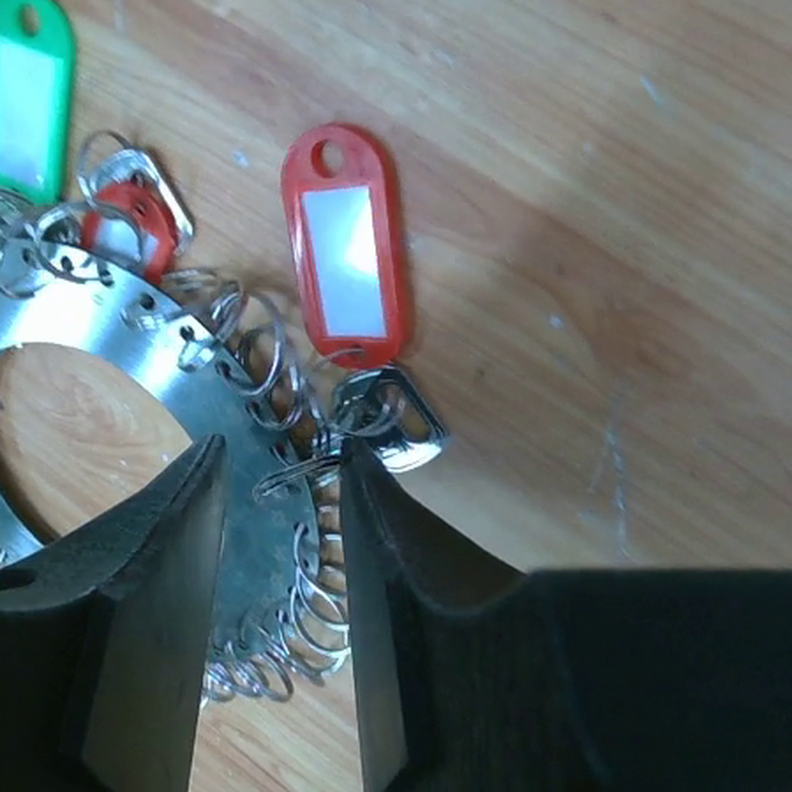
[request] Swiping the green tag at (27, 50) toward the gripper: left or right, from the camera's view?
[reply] right
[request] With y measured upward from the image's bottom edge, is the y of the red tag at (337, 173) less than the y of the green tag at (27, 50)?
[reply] yes
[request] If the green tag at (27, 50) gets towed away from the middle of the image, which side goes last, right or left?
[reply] right
